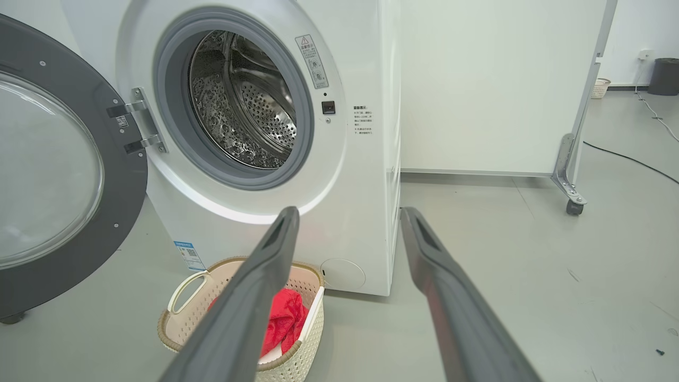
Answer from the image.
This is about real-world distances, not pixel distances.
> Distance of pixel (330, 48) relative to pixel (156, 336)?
735 millimeters.
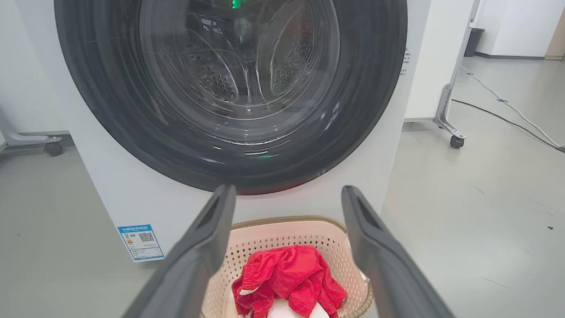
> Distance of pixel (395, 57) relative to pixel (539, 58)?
3831 millimeters.
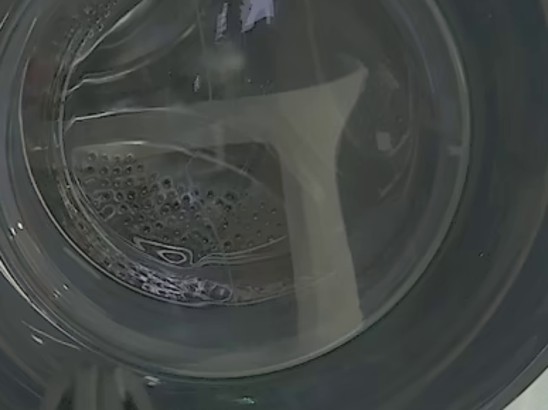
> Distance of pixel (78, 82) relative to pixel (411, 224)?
224 millimeters.
